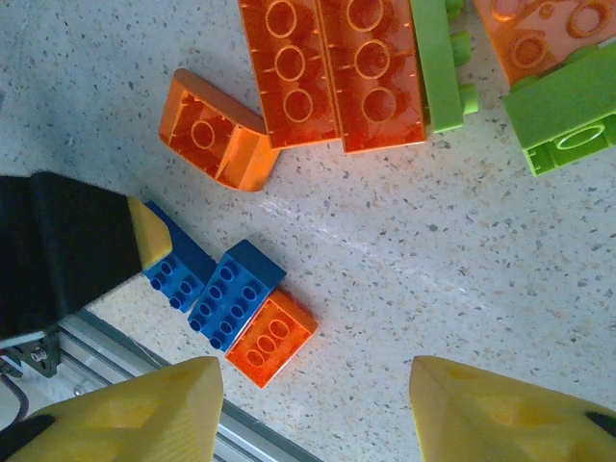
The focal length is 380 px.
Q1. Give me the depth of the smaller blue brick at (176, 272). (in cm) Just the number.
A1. 22

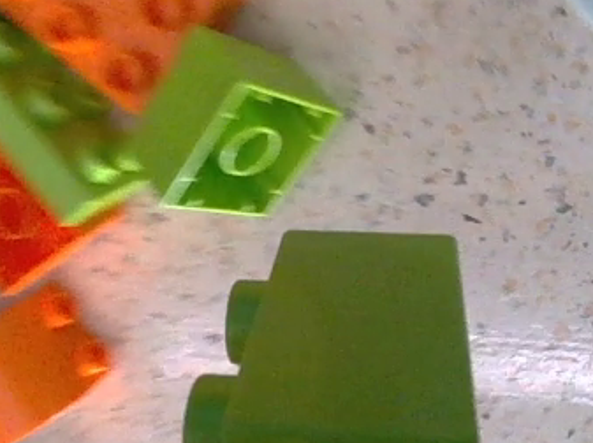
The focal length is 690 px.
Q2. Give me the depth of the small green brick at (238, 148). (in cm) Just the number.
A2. 15

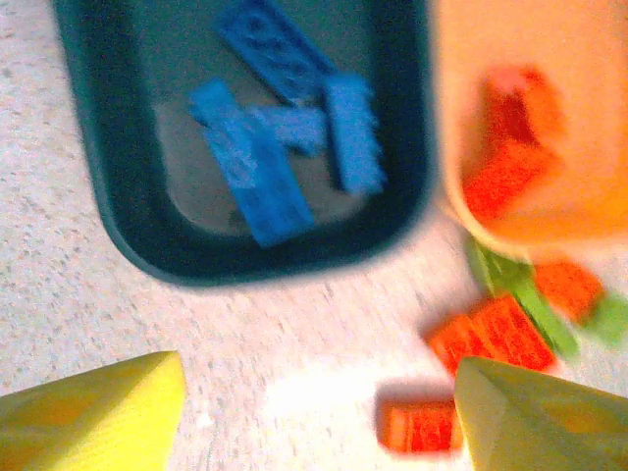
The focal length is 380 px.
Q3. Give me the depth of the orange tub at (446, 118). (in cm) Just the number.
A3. 18

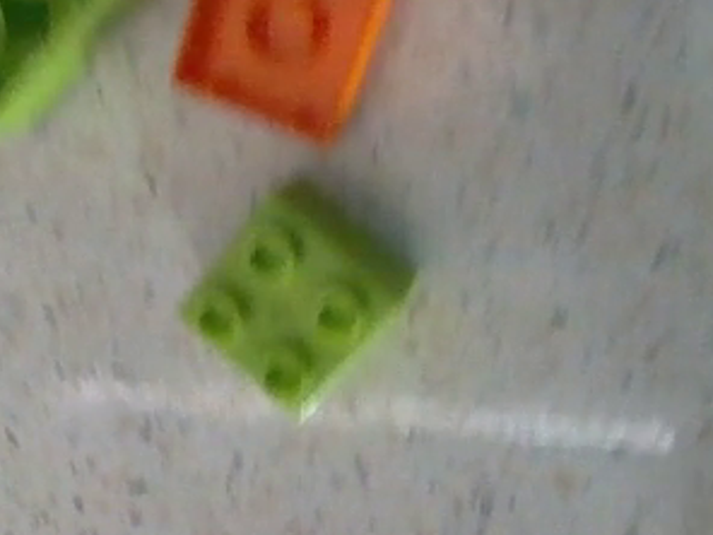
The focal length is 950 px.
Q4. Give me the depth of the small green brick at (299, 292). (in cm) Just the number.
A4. 17

